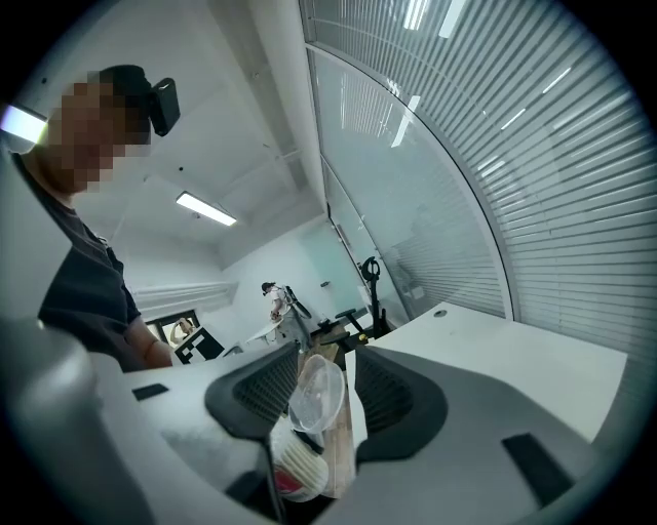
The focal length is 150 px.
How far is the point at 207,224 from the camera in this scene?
260.2cm

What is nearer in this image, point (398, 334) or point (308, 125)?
point (398, 334)

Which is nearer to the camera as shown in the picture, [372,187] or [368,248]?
[372,187]

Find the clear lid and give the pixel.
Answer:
(316,393)

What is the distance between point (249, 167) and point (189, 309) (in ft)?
8.767

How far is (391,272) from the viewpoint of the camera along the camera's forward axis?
1285mm

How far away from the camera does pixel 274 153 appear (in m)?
2.055

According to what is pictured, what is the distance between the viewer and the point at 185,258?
236.7cm

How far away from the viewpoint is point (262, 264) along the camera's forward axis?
3.191 m

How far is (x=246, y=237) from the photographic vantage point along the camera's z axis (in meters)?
3.257

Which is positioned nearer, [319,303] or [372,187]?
[372,187]

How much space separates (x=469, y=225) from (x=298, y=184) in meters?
3.532

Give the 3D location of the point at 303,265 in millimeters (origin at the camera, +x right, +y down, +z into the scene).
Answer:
(-552, -3, 3156)

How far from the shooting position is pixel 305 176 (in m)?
3.186

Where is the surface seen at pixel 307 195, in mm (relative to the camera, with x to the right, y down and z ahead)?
(-513, -1570, 3299)

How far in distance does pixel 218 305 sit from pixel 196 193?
7.305 ft

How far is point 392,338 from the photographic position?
642mm

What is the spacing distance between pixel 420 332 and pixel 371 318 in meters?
1.188
